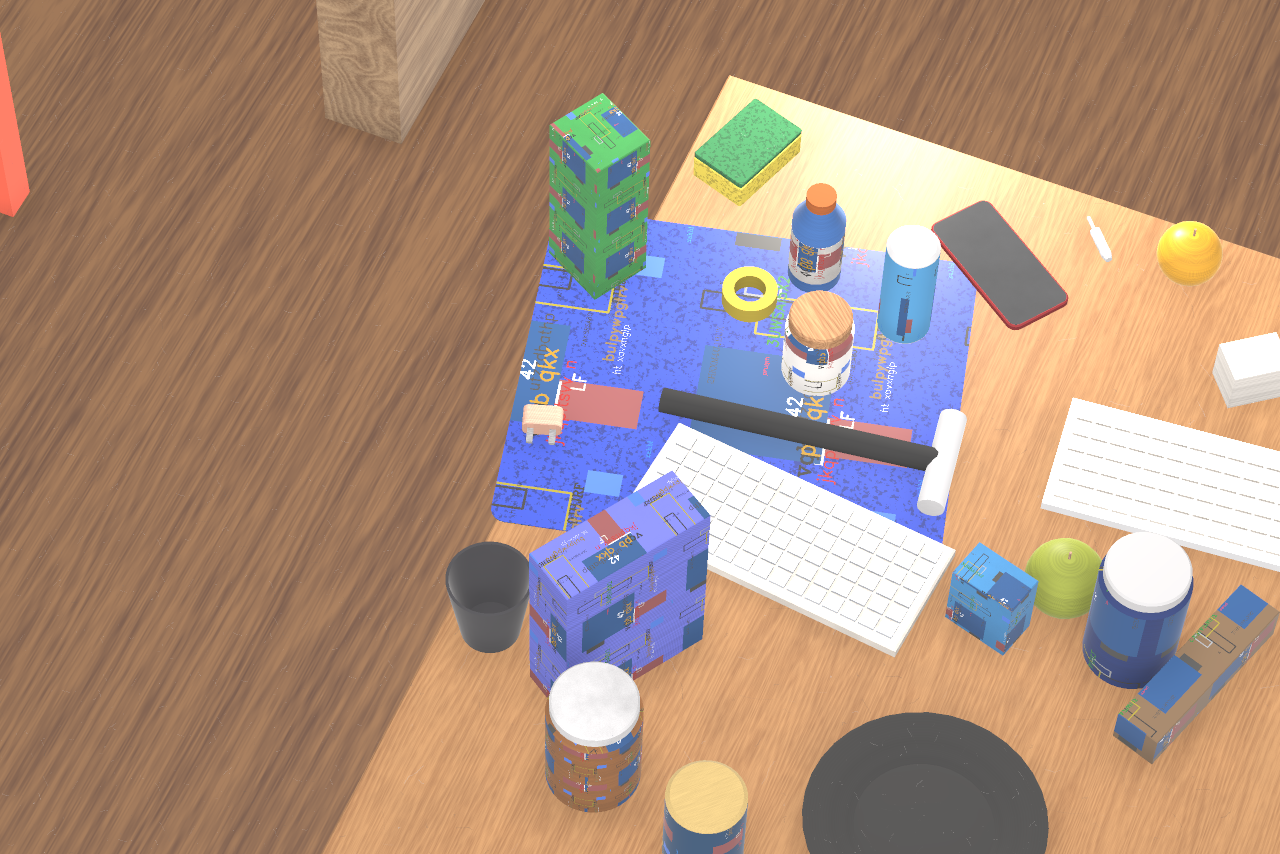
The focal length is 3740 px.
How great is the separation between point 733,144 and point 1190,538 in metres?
0.631

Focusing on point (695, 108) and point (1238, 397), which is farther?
point (695, 108)

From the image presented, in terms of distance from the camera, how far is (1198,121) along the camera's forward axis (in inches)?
197.07

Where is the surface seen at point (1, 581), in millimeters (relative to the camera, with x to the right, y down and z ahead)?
(-778, 188, 4561)

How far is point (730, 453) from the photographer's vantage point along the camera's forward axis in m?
3.636

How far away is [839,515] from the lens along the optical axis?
359.8 centimetres

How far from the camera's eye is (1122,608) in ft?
11.191

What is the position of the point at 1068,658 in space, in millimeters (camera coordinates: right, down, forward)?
(405, 219, 3534)

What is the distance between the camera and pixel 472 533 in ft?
15.138

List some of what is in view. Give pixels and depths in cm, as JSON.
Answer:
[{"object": "box", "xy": [991, 598], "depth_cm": 347.6}, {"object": "bottle", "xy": [817, 240], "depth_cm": 369.5}]

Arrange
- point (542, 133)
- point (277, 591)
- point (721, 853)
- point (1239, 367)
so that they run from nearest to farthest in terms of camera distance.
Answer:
1. point (721, 853)
2. point (1239, 367)
3. point (277, 591)
4. point (542, 133)

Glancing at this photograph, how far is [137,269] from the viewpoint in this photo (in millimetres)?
4831

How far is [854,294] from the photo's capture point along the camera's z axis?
376.8 centimetres

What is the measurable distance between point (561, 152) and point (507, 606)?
44.7 centimetres

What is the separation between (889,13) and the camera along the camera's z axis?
5101 mm

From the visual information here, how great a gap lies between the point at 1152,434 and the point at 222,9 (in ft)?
6.118

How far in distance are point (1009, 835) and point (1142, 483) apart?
0.410 metres

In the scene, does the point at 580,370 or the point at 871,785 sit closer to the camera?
the point at 871,785
